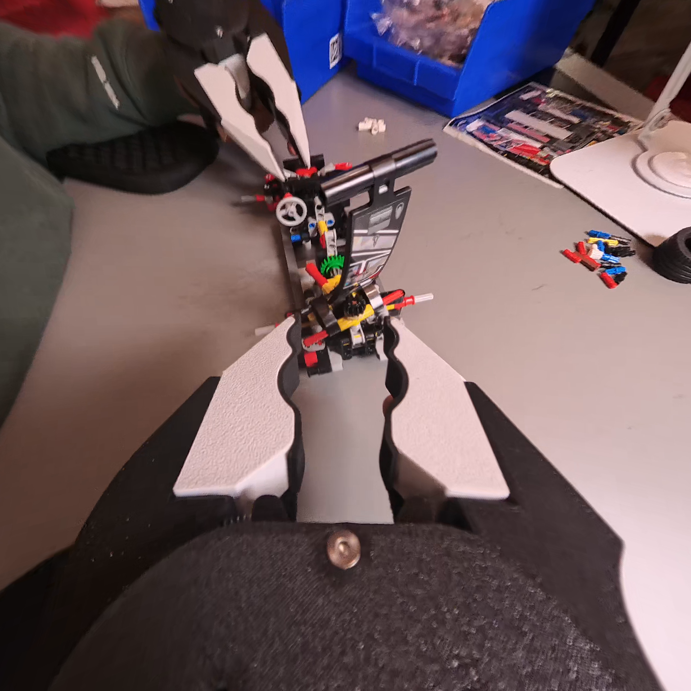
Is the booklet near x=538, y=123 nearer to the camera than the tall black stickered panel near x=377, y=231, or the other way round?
tall black stickered panel
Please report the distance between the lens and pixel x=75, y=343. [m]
0.225
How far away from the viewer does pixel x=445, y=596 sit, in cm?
4.4
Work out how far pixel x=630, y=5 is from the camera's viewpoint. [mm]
1466
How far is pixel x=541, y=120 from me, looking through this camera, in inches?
14.8
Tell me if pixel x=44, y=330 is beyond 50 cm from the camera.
Nope.
